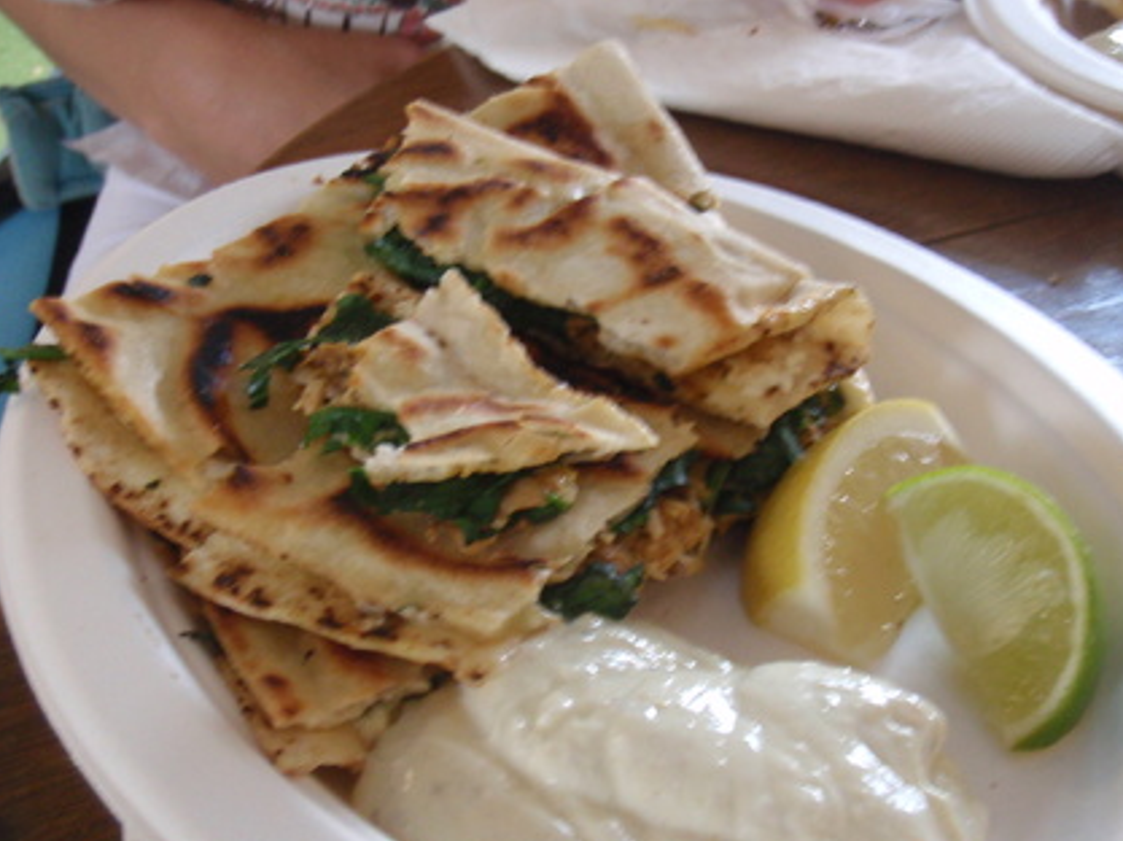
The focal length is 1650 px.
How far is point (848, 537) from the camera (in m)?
0.296
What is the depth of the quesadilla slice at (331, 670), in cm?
25.8
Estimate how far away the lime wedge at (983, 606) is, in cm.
27.7
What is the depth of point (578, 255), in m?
0.303
